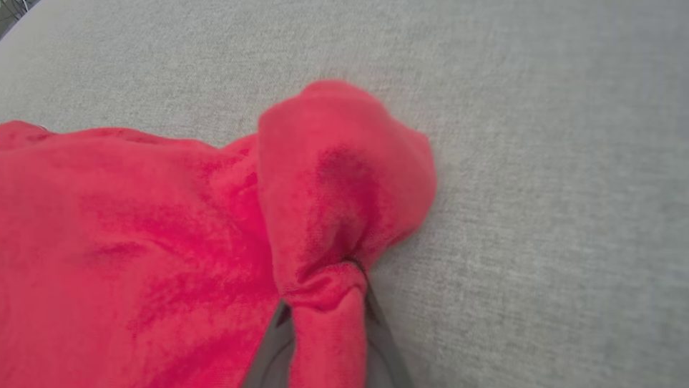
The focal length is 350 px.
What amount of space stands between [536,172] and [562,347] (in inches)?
1.68

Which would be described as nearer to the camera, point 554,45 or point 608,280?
point 608,280

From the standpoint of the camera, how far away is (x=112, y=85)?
0.675ft

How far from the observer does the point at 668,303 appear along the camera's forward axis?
7.1 cm

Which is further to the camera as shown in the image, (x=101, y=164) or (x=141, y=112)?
(x=141, y=112)

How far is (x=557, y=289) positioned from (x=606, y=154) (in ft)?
0.12

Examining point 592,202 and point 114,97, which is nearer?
point 592,202

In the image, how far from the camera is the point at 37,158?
115 mm

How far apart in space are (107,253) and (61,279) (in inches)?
0.74

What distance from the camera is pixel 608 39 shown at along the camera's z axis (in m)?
0.11

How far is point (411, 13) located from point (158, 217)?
0.376 feet

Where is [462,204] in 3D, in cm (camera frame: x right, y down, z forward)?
(3.1, 0.3, 9.6)

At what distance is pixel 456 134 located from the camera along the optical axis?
107mm

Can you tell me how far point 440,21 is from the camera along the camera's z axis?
13.3 cm

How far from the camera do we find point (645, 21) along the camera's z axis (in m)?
0.10

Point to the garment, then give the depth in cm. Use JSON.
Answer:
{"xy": [101, 277], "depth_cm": 10.6}

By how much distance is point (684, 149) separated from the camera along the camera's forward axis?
0.09 m

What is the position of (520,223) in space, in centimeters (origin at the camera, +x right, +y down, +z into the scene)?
(4.3, 0.7, 8.9)
